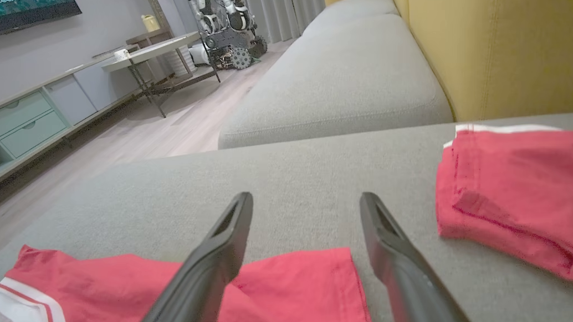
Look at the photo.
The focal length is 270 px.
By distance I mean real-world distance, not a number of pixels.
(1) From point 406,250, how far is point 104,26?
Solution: 3394 millimetres
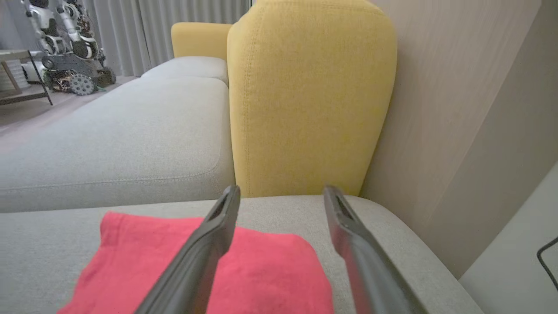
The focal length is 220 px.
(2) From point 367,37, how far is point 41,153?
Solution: 722 millimetres
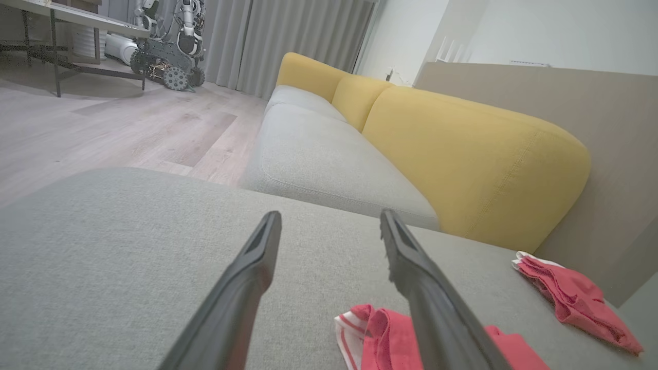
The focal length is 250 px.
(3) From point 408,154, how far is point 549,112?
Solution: 506 millimetres
